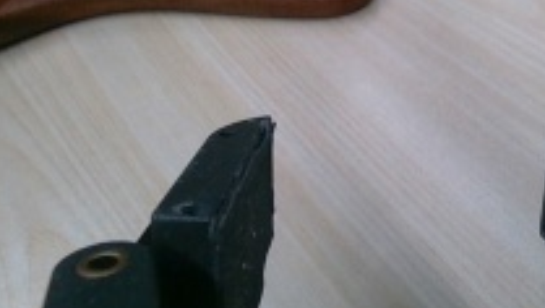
Q: What's the depth of the surface at x=95, y=194 in this frame? Measure in meters. Round it. Digits only.
A: 0.18
Q: Checking: how far is the surface at x=168, y=267 from my camera right now? Measure in meters. Round it. Digits only.
A: 0.07
Q: what is distance between the surface at x=376, y=257 and the surface at x=238, y=90
Measure in meters. Round it. Digits only.
A: 0.07
Q: What's the range from the camera to the surface at x=449, y=191? Measure in meters. Round it. Digits only.
A: 0.15
Q: The surface at x=233, y=113: more than 0.1 meters from the lens or not?
A: Yes
Q: What's the distance to the surface at x=376, y=257 from the camera position? Measure in meters. Round it. Digits only.
A: 0.15
Q: Checking: how far is the surface at x=316, y=207 from my camera right now? Measure in meters. Round it. Digits only.
A: 0.16
